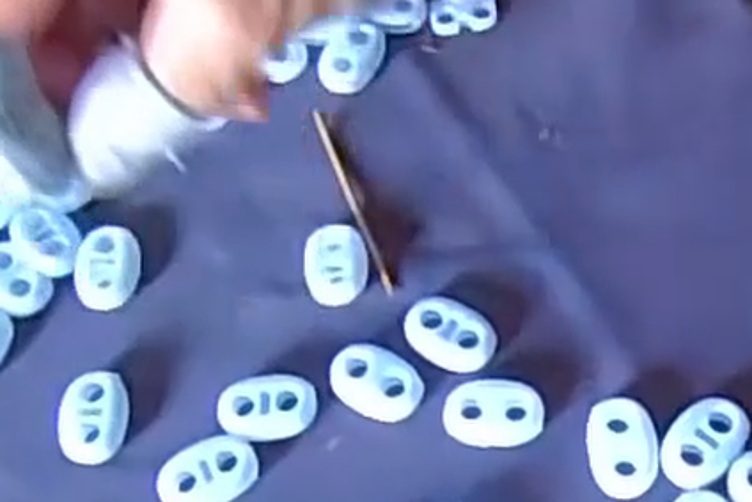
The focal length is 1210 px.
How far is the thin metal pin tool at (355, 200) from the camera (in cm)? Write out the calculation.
Edge pixels: (321, 110), (389, 291)
Real size parallel to the image plane ≈ 5.0 cm
Apparent size = √((389 - 321)² + (291 - 110)²) = 193 px
Distance = focal length × real size / apparent size = 1210 × 5.0 / 193 = 31.3 cm
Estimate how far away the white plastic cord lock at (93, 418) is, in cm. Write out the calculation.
Edge pixels: (93, 371), (93, 466)
Real size parallel to the image plane ≈ 2.2 cm
Apparent size = 466 - 371 = 95 px
Distance = focal length × real size / apparent size = 1210 × 2.2 / 95 = 28.0 cm
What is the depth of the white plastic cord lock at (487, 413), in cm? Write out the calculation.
Edge pixels: (441, 415), (544, 415)
Real size parallel to the image plane ≈ 2.4 cm
Apparent size = 544 - 441 = 103 px
Distance = focal length × real size / apparent size = 1210 × 2.4 / 103 = 28.2 cm
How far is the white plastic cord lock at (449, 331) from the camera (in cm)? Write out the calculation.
Edge pixels: (404, 335), (496, 335)
Real size parallel to the image plane ≈ 2.2 cm
Apparent size = 496 - 404 = 92 px
Distance = focal length × real size / apparent size = 1210 × 2.2 / 92 = 28.9 cm
